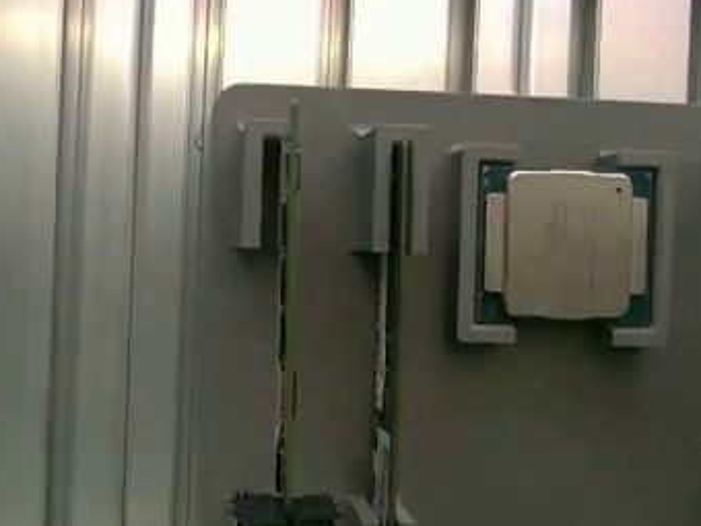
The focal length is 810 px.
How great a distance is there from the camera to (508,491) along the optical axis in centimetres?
25.9

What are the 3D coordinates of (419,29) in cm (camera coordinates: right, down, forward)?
(2.1, -7.3, 26.0)

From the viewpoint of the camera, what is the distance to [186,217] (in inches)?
9.76

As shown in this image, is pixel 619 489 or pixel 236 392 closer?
pixel 236 392

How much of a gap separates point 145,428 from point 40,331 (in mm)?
44

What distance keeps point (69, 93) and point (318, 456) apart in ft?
0.444

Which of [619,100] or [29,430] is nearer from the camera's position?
[29,430]

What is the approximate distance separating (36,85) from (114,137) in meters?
0.028

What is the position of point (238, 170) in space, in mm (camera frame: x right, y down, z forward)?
(-34, -28, 242)

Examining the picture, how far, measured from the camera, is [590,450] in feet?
0.867

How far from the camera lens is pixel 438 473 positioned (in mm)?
255

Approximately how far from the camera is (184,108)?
24.7 centimetres

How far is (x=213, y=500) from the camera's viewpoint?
24.6cm

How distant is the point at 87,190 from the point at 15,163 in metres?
0.023

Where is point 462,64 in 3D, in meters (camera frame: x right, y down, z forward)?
(0.035, -0.063, 0.266)

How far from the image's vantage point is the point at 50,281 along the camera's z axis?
240 millimetres

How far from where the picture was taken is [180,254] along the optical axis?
24.8 cm

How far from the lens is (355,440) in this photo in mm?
249

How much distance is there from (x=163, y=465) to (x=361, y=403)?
6.4 centimetres

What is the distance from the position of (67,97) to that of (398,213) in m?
0.108
